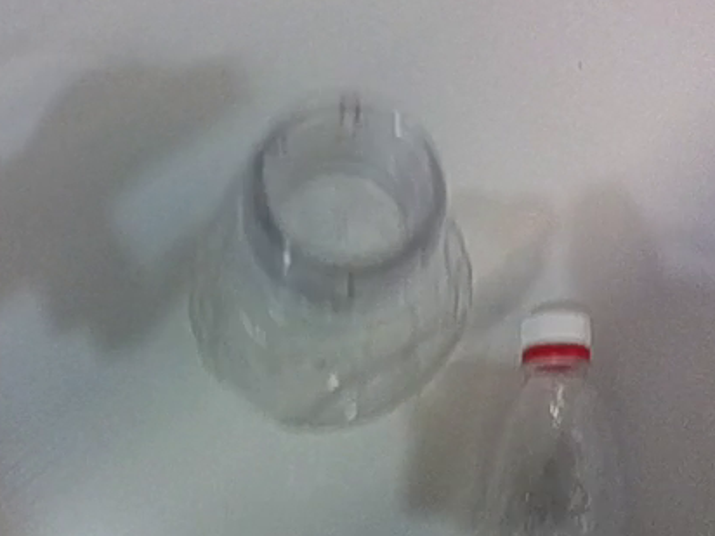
| the spot at pixel (70, 11) range from camera | 33.5 cm |
| depth margin the spot at pixel (556, 16) over the spot at pixel (353, 344) | 7.6 cm |
| Euclidean the spot at pixel (70, 11)–the spot at pixel (389, 241) | 26.1 cm |
| the spot at pixel (14, 125) distance from lens | 30.5 cm |
| true distance the spot at pixel (353, 344) to the spot at pixel (573, 490) | 13.0 cm |
| the spot at pixel (389, 241) depth from viewpoint | 29.5 cm |
